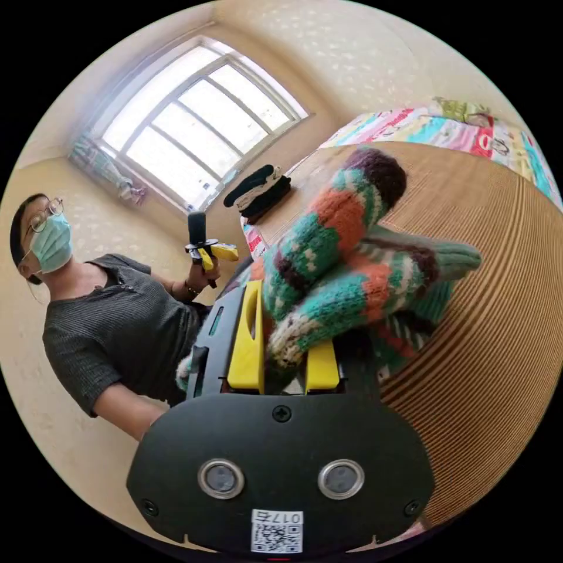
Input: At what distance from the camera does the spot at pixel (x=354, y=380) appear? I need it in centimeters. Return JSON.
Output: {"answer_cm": 5.9}
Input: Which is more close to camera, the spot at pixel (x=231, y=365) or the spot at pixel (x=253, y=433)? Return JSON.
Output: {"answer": "spot at pixel (x=253, y=433)"}
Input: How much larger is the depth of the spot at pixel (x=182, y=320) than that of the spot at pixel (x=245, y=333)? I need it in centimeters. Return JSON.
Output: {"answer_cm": 29.3}
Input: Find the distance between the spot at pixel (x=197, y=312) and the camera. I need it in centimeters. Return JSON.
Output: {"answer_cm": 44.9}
